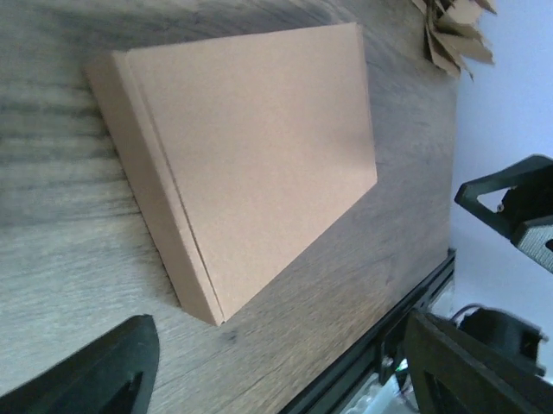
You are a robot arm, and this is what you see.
Input: Could you estimate how far the surface at (x=281, y=124) is from the camera, in centimetres? Roughly is fine. Say it as you would aloud.
Output: Nineteen centimetres
Input: Could you estimate how far the surface at (x=191, y=293) is from the camera, in centimetres? Roughly is fine. Say it as you would aloud.
Output: Seventeen centimetres
Input: Could you estimate how far the surface at (x=159, y=169) is from the camera, in centimetres? Roughly is fine. Say it as you would aloud.
Output: Fourteen centimetres
Input: Could you estimate how far the surface at (x=523, y=103) is from the camera, in centimetres? Roughly is fine. Say it as you would aloud.
Output: Sixty-one centimetres
Input: Could you estimate how far the surface at (x=162, y=373) is from the camera, in centimetres? Roughly is fine. Say it as you would aloud.
Output: Eighteen centimetres
Input: Could you estimate how far the surface at (x=7, y=156) is from the camera, in centimetres? Roughly is fine. Say it as you would aloud.
Output: Twelve centimetres
Input: Depth reading at the surface at (x=465, y=245), in centimetres? Roughly is fine. Say it as you would aloud.
Output: Seventy-one centimetres
